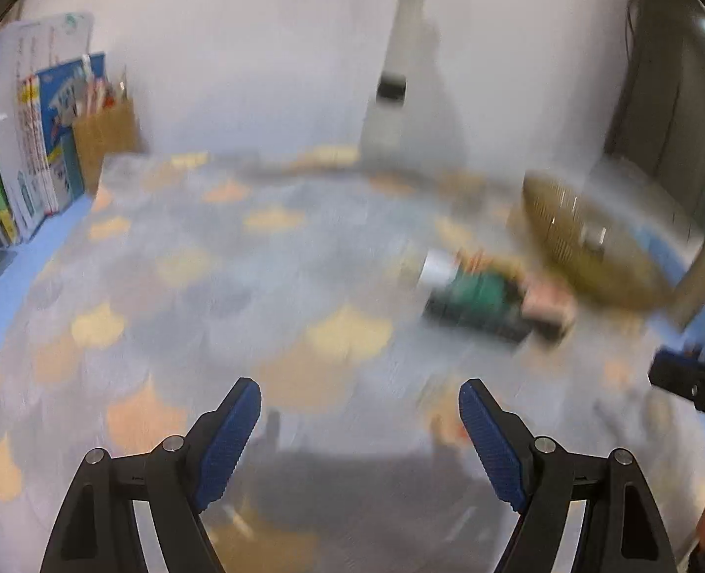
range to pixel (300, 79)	332 millimeters
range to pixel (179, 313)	184 millimeters
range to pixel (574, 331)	228 millimeters
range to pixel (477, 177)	389 millimeters
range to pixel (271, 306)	202 millimeters
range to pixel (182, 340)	169 millimeters
